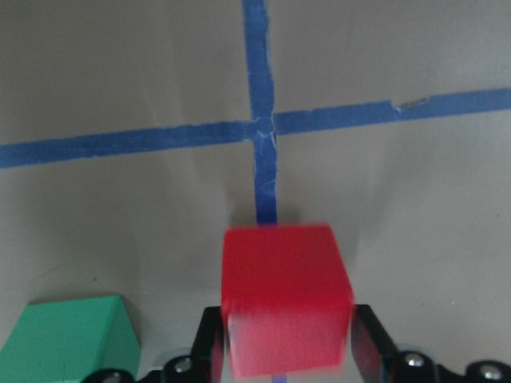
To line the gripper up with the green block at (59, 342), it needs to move 10 cm to the left.
